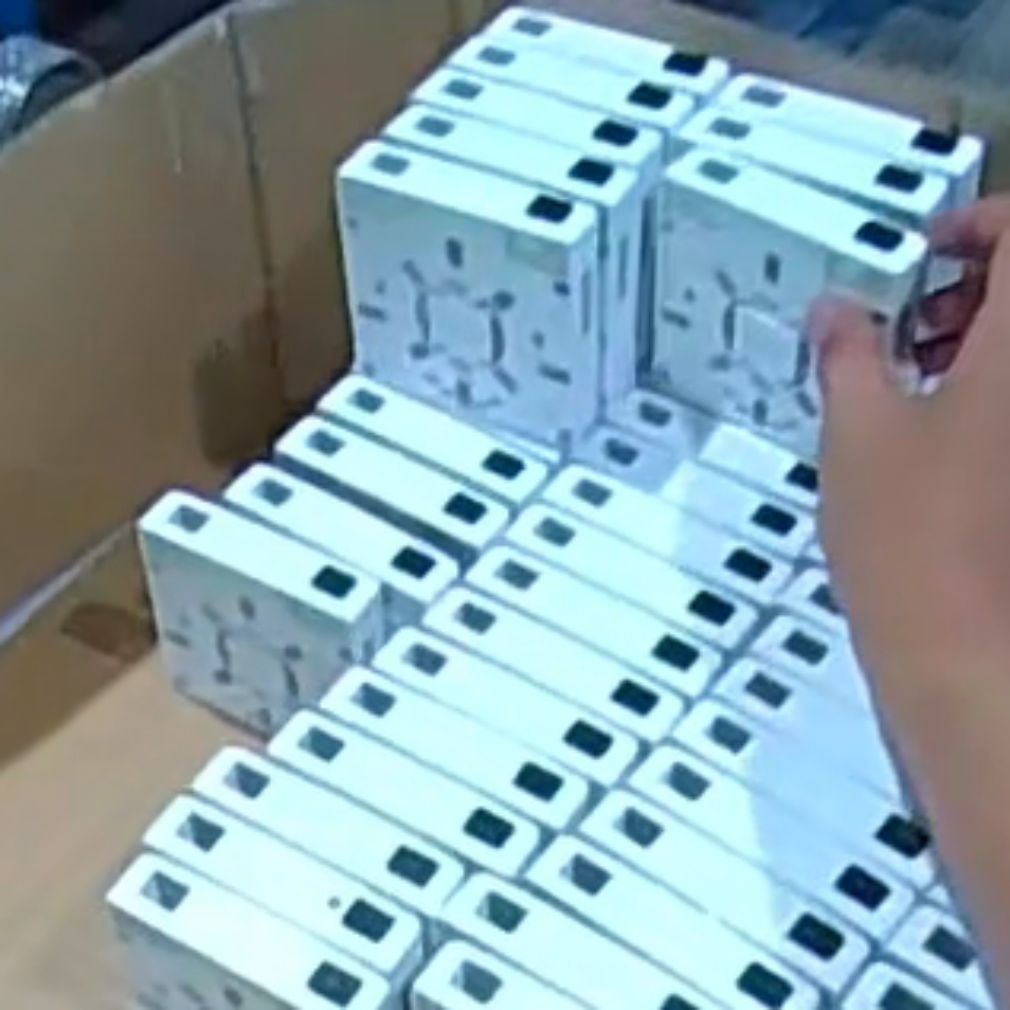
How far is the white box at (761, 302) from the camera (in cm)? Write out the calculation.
Edge pixels: (653, 207), (915, 308)
True span ≈ 8.9 cm
Span in pixels = √((915 - 653)² + (308 - 207)²) = 281 px
Focal length ≈ 1970 px
Depth = focal length × true span / span in pixels = 1970 × 8.9 / 281 = 62.4 cm
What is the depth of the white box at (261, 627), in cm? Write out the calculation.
Edge pixels: (136, 525), (380, 646)
True span ≈ 9.3 cm
Span in pixels = √((380 - 136)² + (646 - 525)²) = 272 px
Depth = focal length × true span / span in pixels = 1970 × 9.3 / 272 = 67.4 cm
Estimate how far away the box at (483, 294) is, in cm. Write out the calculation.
Edge pixels: (360, 148), (589, 427)
True span ≈ 11.8 cm
Span in pixels = √((589 - 360)² + (427 - 148)²) = 361 px
Depth = focal length × true span / span in pixels = 1970 × 11.8 / 361 = 64.4 cm
